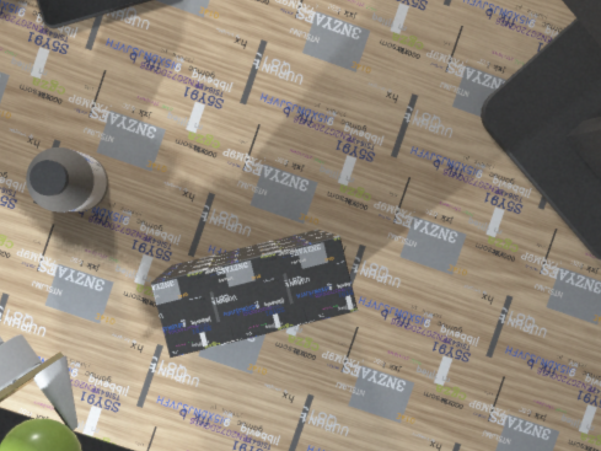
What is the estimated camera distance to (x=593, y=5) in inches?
26.35

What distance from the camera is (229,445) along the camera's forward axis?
32.82 inches

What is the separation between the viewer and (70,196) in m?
0.708

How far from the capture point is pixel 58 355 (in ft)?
2.295

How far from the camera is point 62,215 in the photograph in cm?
81.6

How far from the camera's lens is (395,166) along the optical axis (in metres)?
0.839

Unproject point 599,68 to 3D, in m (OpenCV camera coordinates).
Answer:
(0.304, -0.160, 0.842)

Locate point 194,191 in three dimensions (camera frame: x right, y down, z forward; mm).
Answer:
(-107, -35, 825)

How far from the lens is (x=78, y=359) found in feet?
2.691

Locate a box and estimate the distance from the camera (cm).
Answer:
(253, 291), 64.1 cm

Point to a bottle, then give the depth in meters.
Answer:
(66,181), 0.686 meters

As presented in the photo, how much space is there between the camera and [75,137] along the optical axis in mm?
815
